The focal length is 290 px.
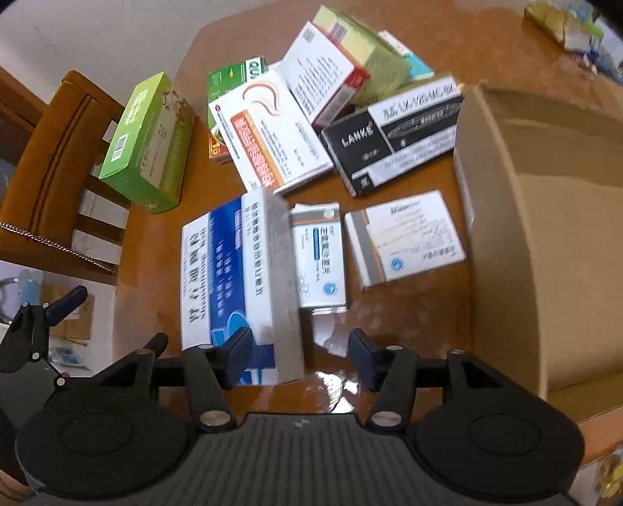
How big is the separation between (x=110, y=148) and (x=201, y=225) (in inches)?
5.73

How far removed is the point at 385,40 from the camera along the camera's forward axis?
22.9cm

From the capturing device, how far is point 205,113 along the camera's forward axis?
344mm

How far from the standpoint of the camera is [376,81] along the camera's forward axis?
0.761 ft

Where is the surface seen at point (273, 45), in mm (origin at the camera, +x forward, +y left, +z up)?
(358, 45, 351)

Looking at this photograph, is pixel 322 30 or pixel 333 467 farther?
pixel 322 30

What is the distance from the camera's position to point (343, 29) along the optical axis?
0.220m

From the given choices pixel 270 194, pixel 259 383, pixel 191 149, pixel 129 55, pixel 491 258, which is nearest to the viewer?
pixel 491 258

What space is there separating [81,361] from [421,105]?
5.556 ft

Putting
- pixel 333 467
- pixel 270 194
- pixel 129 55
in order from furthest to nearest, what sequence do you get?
pixel 129 55
pixel 270 194
pixel 333 467

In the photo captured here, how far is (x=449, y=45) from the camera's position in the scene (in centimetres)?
28.1

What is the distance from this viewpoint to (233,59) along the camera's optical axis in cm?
37.2

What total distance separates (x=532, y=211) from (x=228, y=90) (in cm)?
34.4

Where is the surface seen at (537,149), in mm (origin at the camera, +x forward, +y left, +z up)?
(182, -214, 108)

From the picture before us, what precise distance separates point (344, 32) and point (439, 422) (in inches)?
12.57

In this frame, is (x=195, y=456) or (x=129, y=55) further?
(x=129, y=55)

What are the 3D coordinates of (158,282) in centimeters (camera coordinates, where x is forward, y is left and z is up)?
(28.6, 15.6, -1.6)

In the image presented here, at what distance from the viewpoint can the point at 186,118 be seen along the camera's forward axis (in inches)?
12.49

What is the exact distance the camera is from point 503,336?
5.35 inches

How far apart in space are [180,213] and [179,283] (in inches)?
3.19

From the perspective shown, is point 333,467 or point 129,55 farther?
point 129,55

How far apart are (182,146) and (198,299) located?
20.1 cm

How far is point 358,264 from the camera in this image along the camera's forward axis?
8.69 inches
